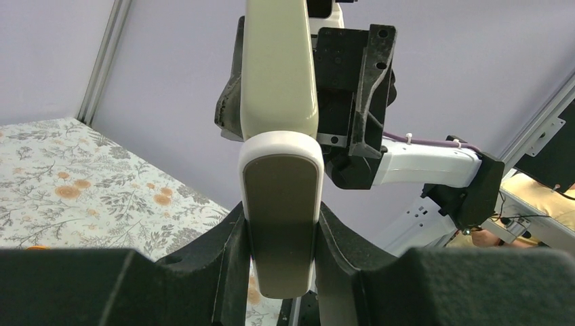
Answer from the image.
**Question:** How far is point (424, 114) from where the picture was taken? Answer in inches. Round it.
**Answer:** Depth: 28 in.

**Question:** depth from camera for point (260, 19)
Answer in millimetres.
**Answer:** Depth: 116 mm.

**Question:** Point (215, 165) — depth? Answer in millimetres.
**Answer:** About 832 mm from the camera.

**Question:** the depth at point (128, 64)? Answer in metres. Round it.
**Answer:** It's 0.78 m away.

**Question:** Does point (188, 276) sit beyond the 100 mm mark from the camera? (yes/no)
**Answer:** no

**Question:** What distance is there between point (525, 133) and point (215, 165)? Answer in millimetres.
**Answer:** Estimated: 781 mm.

